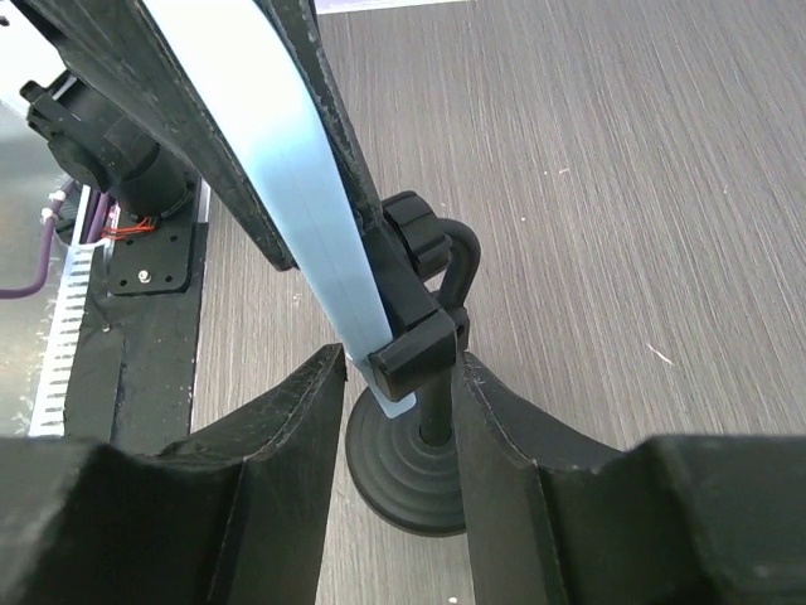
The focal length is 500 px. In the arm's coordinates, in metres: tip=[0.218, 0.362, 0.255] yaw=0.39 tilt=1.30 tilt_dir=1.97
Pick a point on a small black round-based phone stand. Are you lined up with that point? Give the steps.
Small black round-based phone stand: pixel (422, 473)
Where the gripper would land, going straight down: (395, 361)
Gap right in the picture ≈ 0.011 m
Gap up in the picture ≈ -0.013 m
Picture right, in the arm's axes = (cos(yaw), sin(yaw)) = (cos(0.39), sin(0.39)) = (0.925, 0.380)
Picture up, in the arm's axes = (-sin(yaw), cos(yaw)) = (-0.380, 0.925)
Move = gap right × picture right + gap up × picture up = 0.011 × (0.925, 0.380) + (-0.013) × (-0.380, 0.925) = (0.015, -0.008) m
Goal = tip + move = (0.218, 0.362) + (0.015, -0.008) = (0.233, 0.354) m
Distance to move = √(0.015² + (-0.008)²) = 0.017 m
Lined up (within 0.02 m)? 0.017 < 0.02, so yes
